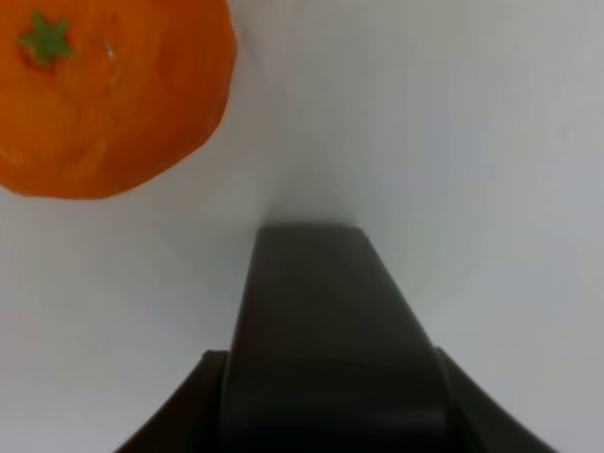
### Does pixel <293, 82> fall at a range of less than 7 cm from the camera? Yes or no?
No.

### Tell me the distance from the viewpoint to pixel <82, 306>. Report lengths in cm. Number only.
17.7

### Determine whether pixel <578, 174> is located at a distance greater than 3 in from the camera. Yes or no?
Yes.

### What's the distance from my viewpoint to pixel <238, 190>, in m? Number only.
0.169

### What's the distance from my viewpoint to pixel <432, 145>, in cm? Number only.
16.8

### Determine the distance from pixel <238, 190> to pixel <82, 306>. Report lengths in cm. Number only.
6.0

